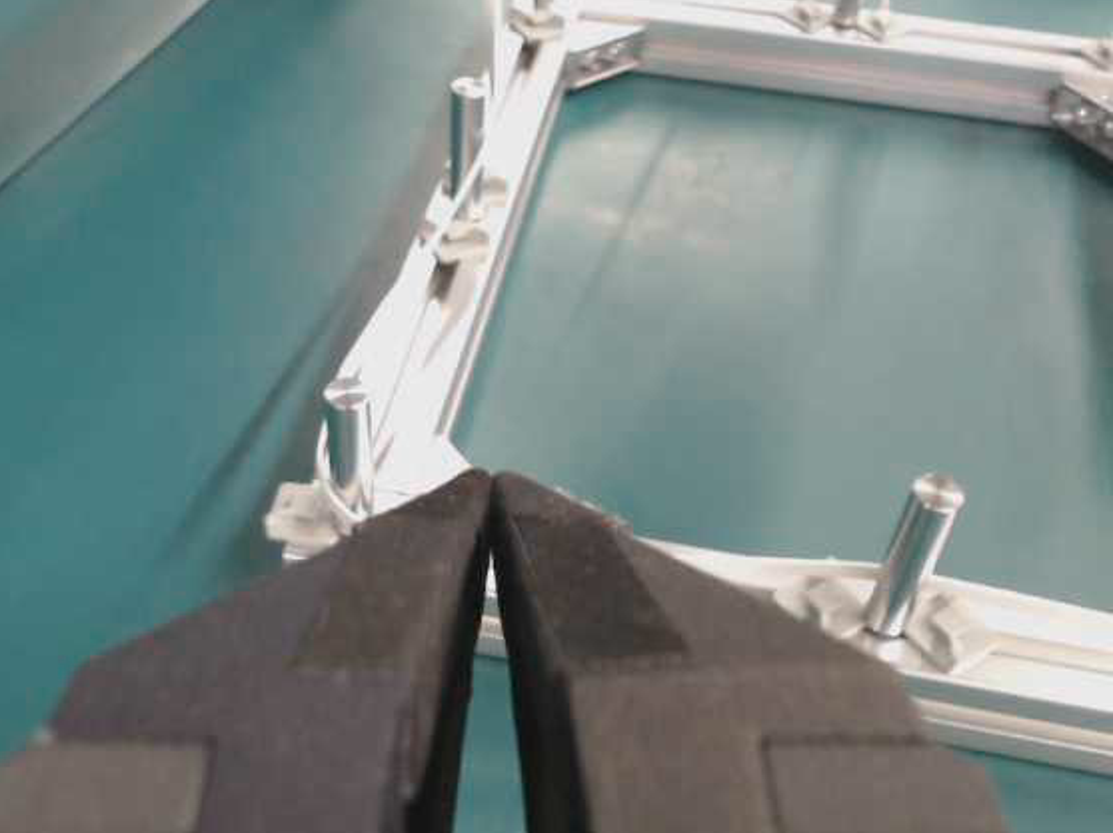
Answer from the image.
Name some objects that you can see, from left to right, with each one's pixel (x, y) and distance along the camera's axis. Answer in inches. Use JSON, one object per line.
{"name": "silver metal peg", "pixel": [346, 402], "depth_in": 12.7}
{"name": "silver metal peg", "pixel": [468, 94], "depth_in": 16.6}
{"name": "silver metal peg", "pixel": [934, 502], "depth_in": 11.9}

